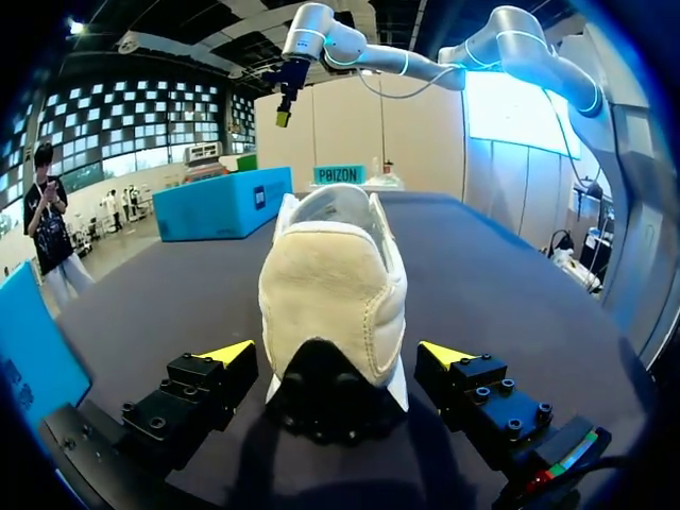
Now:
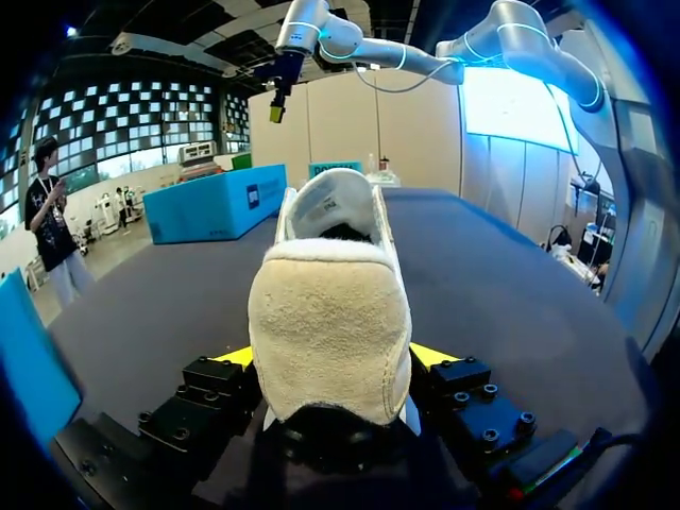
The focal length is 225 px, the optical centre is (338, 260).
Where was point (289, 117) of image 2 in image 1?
[295, 121]
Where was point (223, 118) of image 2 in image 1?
[229, 119]
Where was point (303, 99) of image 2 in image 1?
[308, 101]
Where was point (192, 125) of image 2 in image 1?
[198, 126]
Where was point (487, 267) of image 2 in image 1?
[485, 268]
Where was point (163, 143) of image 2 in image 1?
[168, 143]
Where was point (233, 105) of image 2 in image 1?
[238, 106]
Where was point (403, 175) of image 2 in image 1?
[406, 179]
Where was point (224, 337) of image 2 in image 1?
[233, 329]
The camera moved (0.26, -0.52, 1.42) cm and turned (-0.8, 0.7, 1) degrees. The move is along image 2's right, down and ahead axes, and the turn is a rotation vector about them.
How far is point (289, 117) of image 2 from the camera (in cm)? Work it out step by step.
In image 1: (295, 121)
Lens distortion: too large to triangulate
Estimated depth ≈ 214.7 cm
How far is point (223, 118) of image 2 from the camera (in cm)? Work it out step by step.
In image 1: (229, 119)
Lens distortion: too large to triangulate
Estimated depth ≈ 540.5 cm
